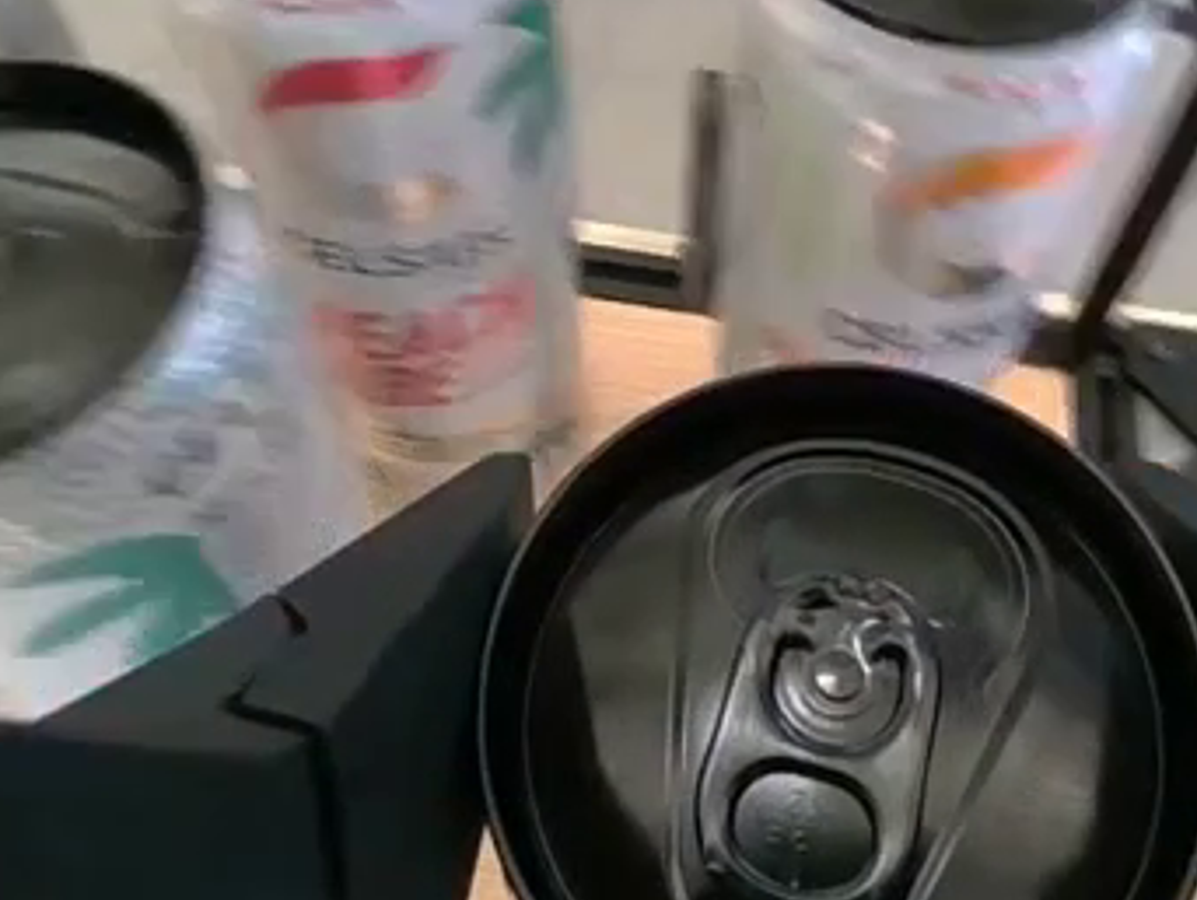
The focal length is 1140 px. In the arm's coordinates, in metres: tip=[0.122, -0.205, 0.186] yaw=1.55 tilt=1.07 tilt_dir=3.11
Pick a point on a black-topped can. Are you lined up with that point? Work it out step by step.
Black-topped can: pixel (848, 642)
Where the gripper would land if lowered vertically: (829, 509)
Offset right in the picture: about -0.001 m
Offset up in the picture: about -0.020 m
Picture right, in the arm's axes = (cos(yaw), sin(yaw)) = (cos(1.55), sin(1.55)) = (0.021, 1.000)
Picture up, in the arm's axes = (-sin(yaw), cos(yaw)) = (-1.000, 0.021)
Move = offset right * picture right + offset up * picture up = -0.001 * (0.021, 1.000) + (-0.020) * (-1.000, 0.021) = (0.020, -0.001) m
Goal = tip + move = (0.122, -0.205) + (0.020, -0.001) = (0.142, -0.206) m
Distance to move = sqrt(0.020^2 + (-0.001)^2) = 0.02002 m
Lined up (within 0.02 m)? 0.02002 >= 0.02, so no
